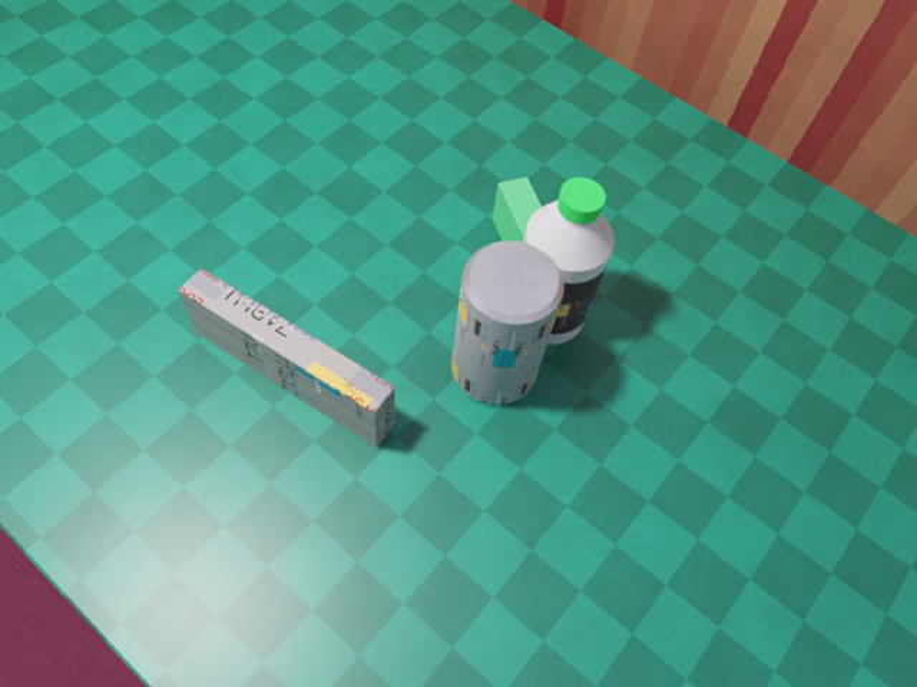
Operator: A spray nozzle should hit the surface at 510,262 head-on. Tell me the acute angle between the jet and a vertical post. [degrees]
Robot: 0°.
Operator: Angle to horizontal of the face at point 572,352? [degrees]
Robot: 0°.
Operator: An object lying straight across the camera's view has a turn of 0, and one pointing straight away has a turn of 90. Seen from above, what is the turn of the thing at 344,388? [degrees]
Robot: 33°.
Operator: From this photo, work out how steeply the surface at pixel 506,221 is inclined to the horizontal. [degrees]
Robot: 89°.
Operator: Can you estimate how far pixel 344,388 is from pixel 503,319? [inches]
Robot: 4.7 inches.
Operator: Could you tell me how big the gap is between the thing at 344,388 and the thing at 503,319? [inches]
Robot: 2.2 inches.
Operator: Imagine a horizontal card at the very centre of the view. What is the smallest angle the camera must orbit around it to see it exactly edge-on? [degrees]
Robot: 59°.
